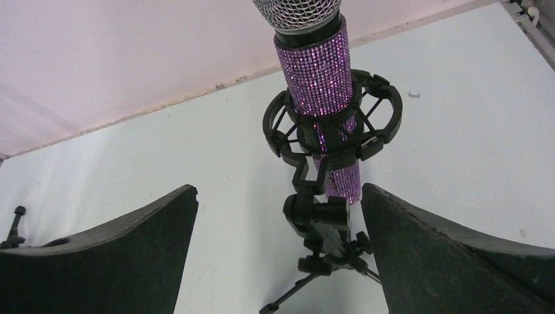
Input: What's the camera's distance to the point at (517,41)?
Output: It's about 36.8 cm away.
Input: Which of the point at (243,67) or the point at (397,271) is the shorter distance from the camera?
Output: Closer: the point at (397,271)
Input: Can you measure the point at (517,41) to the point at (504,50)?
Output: Looks like 1.9 cm.
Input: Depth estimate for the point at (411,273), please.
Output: Approximately 9.4 cm.
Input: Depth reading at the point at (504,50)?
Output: Depth: 36.9 cm.
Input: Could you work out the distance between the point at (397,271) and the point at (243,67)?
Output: The distance is about 49.0 cm.
